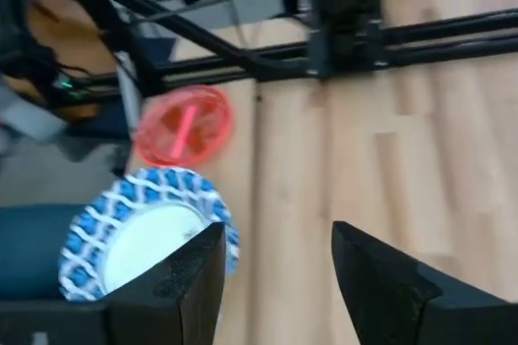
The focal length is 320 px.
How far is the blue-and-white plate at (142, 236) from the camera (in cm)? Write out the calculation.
Actual size ≈ 19.1 cm
Edge pixels: (63, 245), (229, 212)
Size in the image = √((229 - 63)² + (245 - 212)²) = 169 px
Distance = focal length × actual size / size in the image = 320 × 19.1 / 169 = 36.2 cm
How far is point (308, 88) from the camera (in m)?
0.530
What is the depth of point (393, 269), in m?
0.071
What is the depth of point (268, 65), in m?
0.539
